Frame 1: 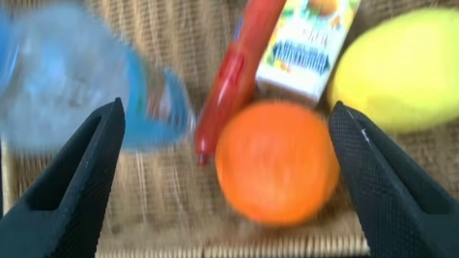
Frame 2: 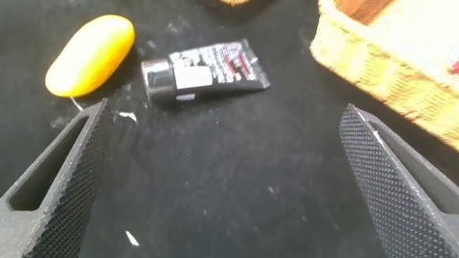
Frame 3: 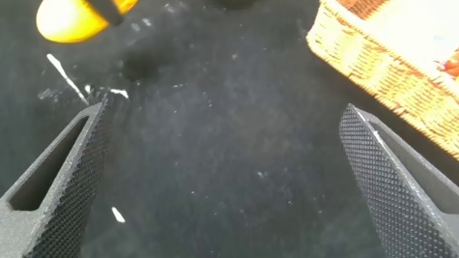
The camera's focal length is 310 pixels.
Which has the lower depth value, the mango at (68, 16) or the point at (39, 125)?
The mango at (68, 16).
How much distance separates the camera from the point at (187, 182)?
296 mm.
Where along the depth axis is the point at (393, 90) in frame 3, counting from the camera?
309 mm.
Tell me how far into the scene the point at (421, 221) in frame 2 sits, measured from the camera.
83 mm.
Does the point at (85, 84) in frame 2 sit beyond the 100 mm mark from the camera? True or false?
True.
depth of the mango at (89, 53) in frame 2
339 mm.
